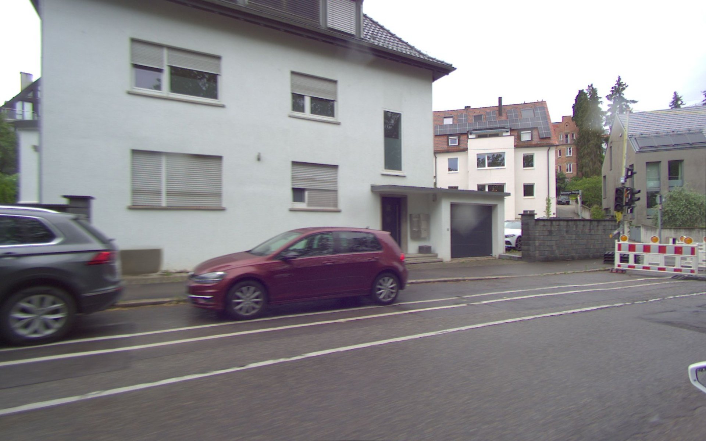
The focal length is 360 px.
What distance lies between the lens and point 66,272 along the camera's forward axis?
180 inches

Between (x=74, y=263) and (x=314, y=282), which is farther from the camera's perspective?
(x=314, y=282)

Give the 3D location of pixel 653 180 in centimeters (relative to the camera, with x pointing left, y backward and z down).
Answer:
(-2750, -3341, -376)

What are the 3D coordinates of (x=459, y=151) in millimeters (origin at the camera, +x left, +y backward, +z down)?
(-11393, -39955, -7582)

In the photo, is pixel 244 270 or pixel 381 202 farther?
pixel 381 202

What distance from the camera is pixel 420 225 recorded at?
14784 millimetres

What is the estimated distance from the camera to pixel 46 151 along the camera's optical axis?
8899 mm

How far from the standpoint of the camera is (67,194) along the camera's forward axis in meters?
9.11

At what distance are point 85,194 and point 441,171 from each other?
36.5 metres

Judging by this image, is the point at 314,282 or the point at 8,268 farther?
the point at 314,282

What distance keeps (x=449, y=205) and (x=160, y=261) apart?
34.6 ft

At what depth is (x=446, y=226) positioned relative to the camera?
46.8ft

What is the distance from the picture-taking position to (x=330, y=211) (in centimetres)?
1268

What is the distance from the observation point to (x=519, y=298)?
24.6 feet

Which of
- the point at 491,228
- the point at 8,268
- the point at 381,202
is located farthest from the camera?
the point at 491,228

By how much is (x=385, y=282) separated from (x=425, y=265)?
5.69m

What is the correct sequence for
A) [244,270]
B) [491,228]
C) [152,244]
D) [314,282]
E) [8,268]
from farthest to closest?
[491,228]
[152,244]
[314,282]
[244,270]
[8,268]

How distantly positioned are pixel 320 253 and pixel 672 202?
3487 centimetres

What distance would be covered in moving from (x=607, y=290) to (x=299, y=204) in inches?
351

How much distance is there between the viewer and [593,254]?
16379 mm

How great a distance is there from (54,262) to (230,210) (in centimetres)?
658

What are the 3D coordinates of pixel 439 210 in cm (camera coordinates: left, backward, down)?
(-329, -1421, -49)

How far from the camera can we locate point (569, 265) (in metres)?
13.5
